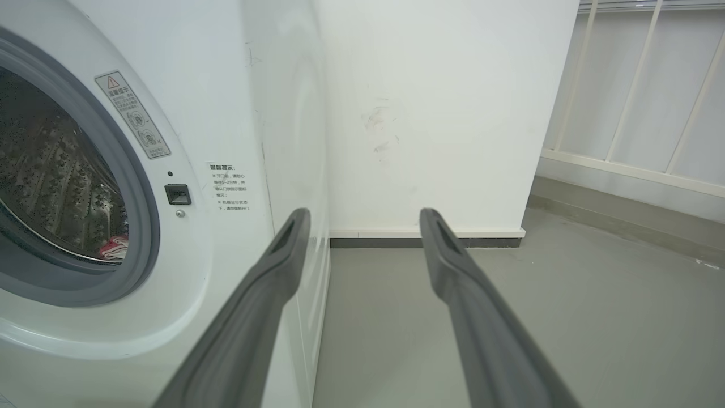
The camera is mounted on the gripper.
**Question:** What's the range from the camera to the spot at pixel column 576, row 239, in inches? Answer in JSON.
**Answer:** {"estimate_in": 42.5}

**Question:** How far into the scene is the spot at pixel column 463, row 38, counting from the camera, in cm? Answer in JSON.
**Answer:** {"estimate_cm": 76.0}

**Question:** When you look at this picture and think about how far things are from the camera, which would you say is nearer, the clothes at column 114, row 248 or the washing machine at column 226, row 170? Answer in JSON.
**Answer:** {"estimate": "washing machine"}

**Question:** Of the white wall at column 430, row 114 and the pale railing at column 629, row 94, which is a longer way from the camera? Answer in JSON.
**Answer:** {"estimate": "pale railing"}

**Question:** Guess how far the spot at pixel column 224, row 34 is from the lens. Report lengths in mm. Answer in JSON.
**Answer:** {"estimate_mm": 212}

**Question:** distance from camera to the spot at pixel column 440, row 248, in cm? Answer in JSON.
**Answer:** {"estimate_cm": 9.1}

